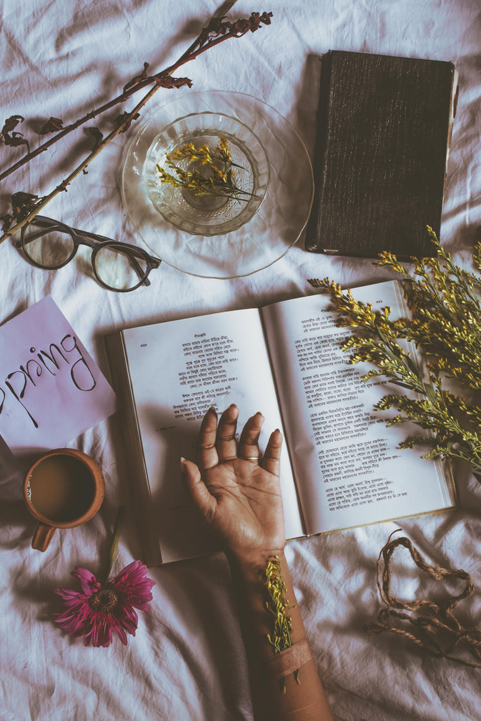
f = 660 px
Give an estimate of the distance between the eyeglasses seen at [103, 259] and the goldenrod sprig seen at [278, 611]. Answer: 38.5 cm
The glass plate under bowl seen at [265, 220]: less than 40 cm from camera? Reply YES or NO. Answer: NO
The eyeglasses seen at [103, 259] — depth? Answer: 67.4 cm
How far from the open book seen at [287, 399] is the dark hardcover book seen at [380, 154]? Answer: 26.4 cm
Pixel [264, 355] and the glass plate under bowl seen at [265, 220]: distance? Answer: 13.6 cm
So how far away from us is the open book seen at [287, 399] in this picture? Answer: 67.1 cm
